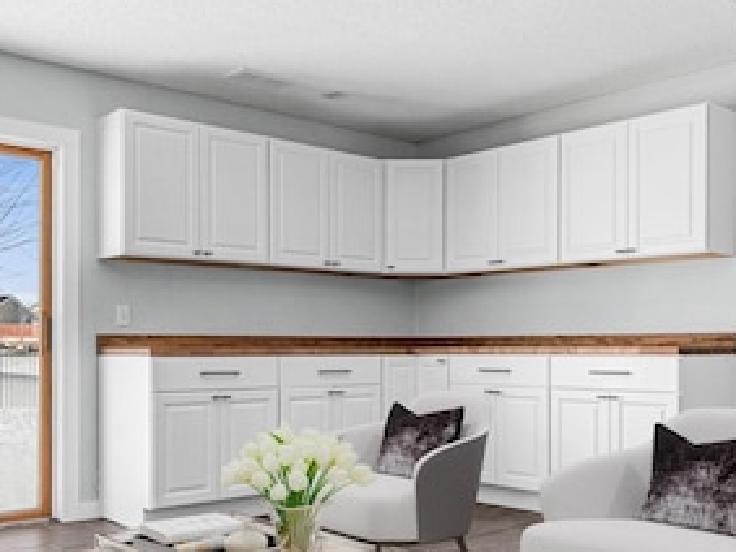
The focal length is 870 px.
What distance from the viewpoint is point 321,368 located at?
208 inches

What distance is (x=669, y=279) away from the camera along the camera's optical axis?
508 cm

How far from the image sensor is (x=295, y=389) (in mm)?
5161

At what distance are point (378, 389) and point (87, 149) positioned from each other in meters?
2.24

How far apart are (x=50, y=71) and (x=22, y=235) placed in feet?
3.00

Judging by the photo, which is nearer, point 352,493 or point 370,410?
point 352,493

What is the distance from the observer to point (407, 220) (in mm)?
6074

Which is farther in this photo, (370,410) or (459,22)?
(370,410)

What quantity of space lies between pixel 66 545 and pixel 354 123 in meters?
3.39

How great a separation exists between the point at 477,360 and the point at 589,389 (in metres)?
0.82

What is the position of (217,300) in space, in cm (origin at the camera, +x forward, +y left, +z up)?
(556, 95, -17)

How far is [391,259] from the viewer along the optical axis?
6.05m

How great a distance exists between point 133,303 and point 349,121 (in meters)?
2.00

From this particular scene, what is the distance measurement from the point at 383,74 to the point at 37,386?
2.64m

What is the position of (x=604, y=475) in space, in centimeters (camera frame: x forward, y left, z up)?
(292, -81, -69)

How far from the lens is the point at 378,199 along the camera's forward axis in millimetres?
6039

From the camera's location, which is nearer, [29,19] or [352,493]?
[352,493]

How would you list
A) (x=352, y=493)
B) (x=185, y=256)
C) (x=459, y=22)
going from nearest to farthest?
(x=352, y=493)
(x=459, y=22)
(x=185, y=256)

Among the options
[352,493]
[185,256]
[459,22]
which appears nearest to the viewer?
[352,493]

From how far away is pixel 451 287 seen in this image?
20.9ft

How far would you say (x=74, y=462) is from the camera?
4879 mm

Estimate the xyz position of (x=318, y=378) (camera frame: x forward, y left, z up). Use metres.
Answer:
(5.28, 0.30, -0.63)

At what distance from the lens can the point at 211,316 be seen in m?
5.53
